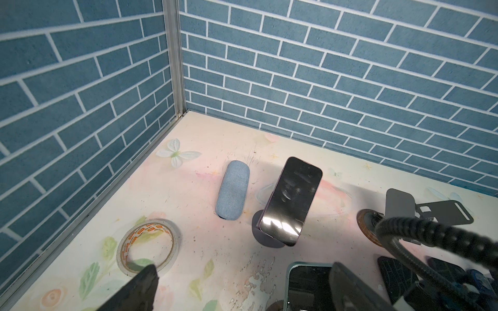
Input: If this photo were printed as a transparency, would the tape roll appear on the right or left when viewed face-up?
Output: left
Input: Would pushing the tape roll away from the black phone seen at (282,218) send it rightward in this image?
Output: no
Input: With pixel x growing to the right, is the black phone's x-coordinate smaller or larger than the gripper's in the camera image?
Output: larger
